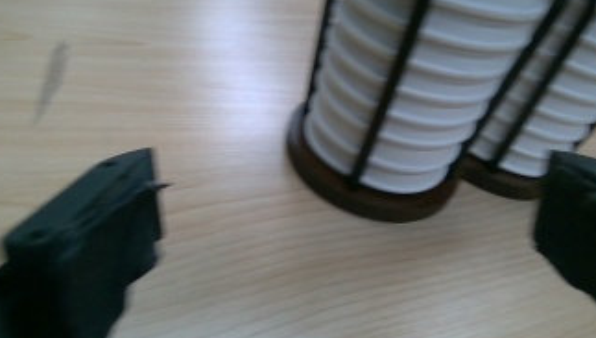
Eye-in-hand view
- the point at x=216, y=274 camera range: 169 millimetres
- true distance the point at x=467, y=82 to the point at x=262, y=180: 112 millimetres
- the point at x=488, y=50 depth estimate: 157 millimetres
- the point at x=262, y=180 depth: 217 millimetres
- front-most of the point at x=451, y=263, the point at x=467, y=82: The point at x=467, y=82
- the point at x=83, y=163 z distance from camera: 198 millimetres
